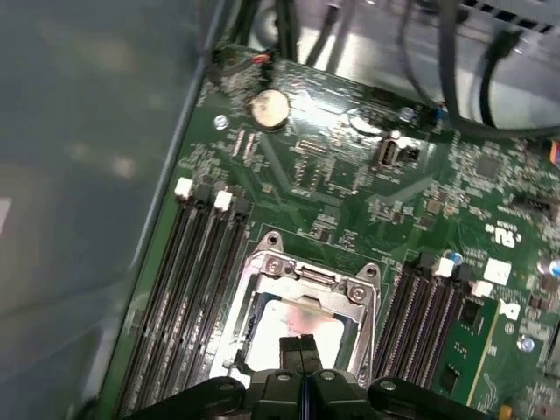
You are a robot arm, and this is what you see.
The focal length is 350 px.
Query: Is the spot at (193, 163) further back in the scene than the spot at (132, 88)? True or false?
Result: true
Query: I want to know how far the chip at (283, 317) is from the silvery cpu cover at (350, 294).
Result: around 1.4 in
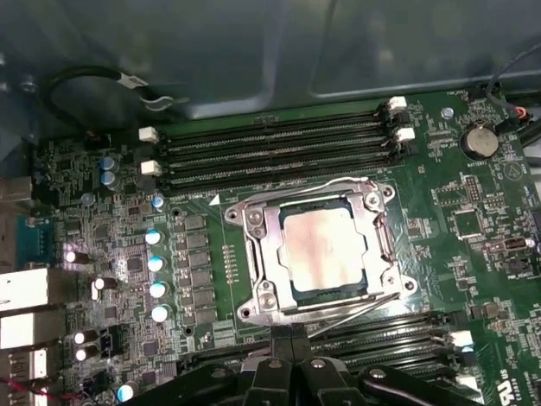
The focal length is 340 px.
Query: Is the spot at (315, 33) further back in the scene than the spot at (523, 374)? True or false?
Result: false
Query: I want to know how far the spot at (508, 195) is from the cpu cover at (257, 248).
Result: around 6.3 in
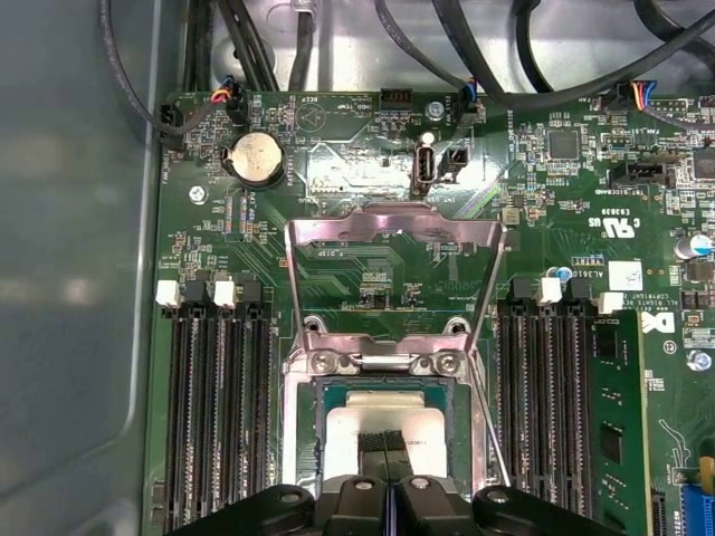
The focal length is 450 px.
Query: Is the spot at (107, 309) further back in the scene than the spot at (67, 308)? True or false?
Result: true
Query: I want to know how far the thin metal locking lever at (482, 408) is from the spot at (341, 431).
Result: around 2.1 in
